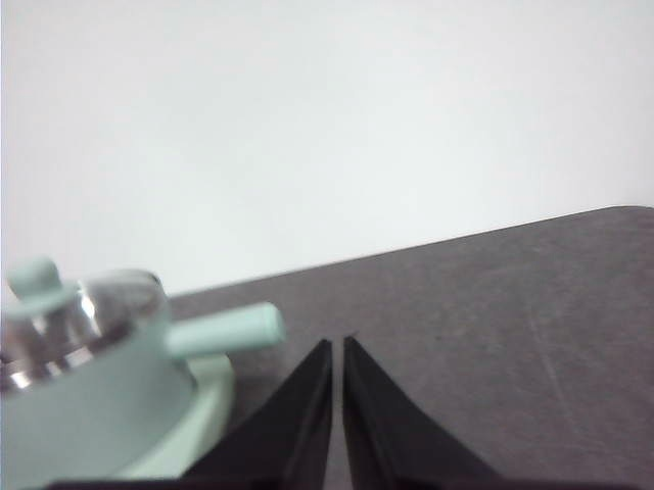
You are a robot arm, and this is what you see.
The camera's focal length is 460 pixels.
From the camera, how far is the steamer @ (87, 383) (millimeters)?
Close to 284 mm.
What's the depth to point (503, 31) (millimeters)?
It's about 654 mm away.
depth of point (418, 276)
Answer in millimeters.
That's 643 mm.
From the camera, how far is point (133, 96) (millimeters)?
Its depth is about 684 mm.
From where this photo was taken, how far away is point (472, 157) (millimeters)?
It's 710 mm away.
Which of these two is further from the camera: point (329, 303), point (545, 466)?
The more distant is point (329, 303).
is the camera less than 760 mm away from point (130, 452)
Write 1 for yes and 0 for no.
1
